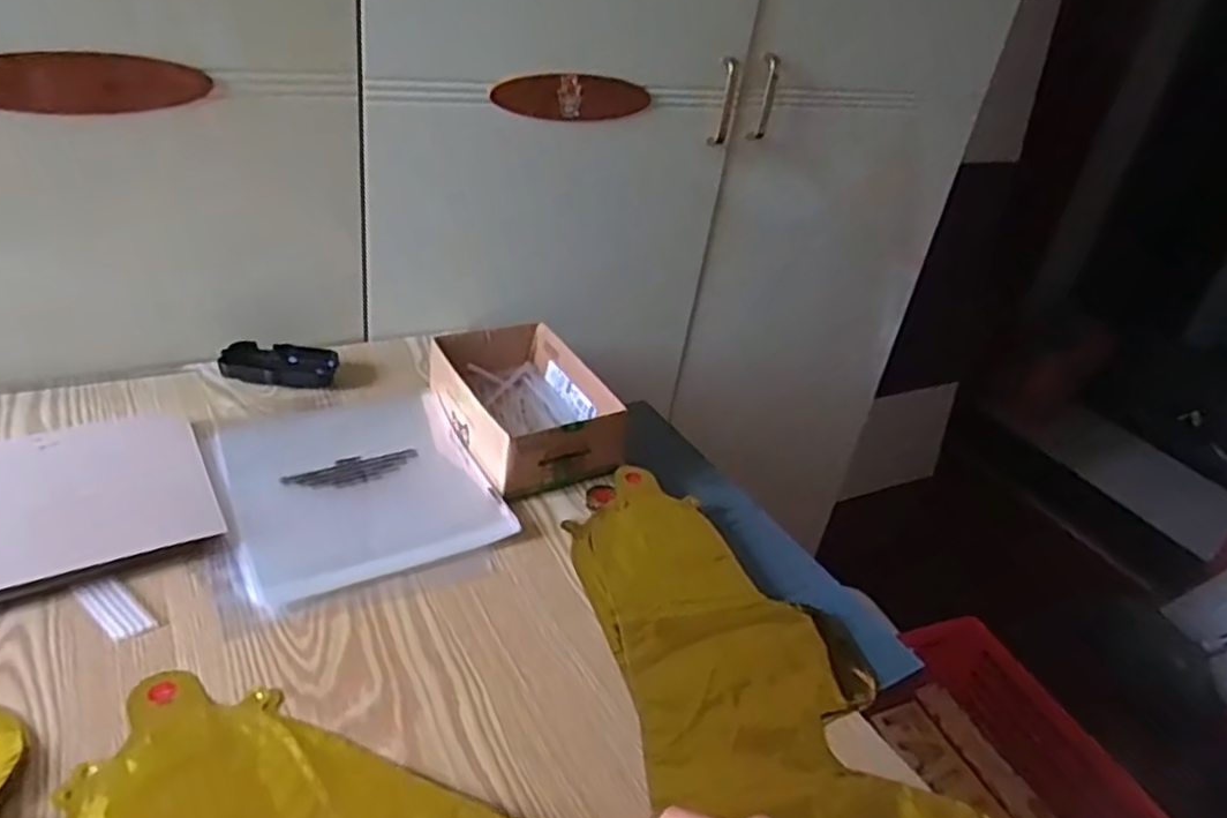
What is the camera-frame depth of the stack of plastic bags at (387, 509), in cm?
67.4
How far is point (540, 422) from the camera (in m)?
0.715
